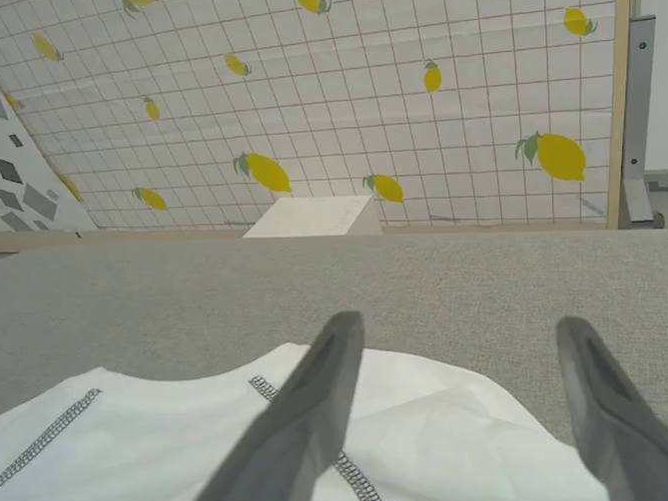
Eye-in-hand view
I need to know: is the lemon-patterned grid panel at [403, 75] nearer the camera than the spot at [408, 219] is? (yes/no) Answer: yes
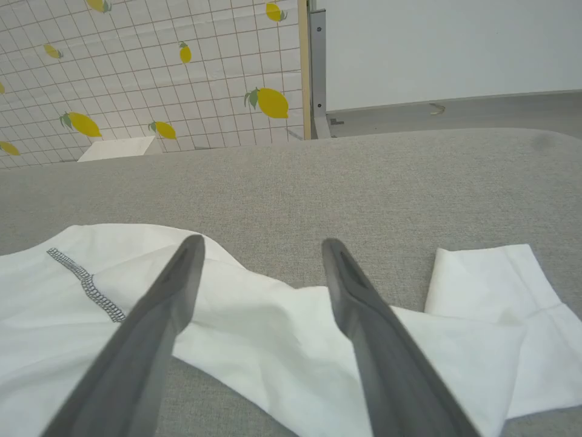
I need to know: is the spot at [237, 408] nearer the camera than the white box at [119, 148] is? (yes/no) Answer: yes
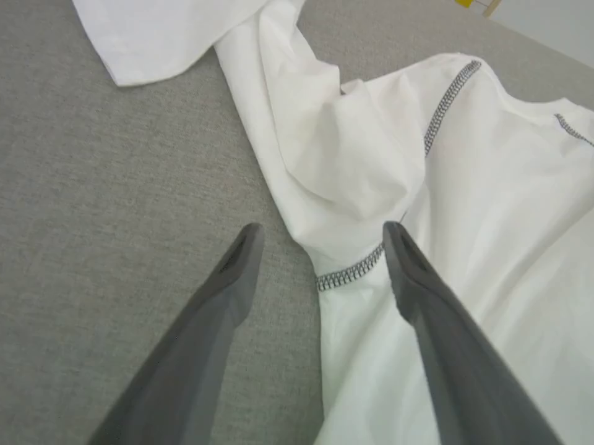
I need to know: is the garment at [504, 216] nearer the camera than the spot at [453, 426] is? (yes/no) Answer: no
